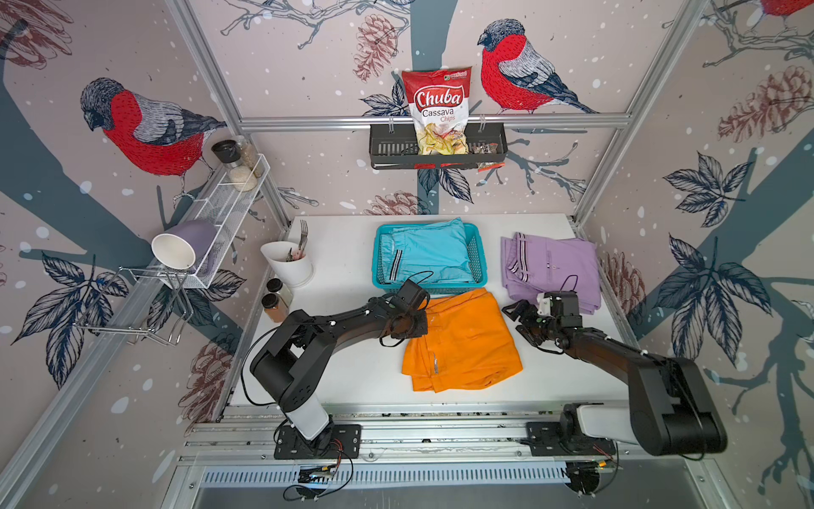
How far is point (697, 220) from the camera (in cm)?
74.2
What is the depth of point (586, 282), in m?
1.033
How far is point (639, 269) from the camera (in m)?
0.956
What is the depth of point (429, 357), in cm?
86.0
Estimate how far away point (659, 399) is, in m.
0.436
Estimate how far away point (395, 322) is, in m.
0.664
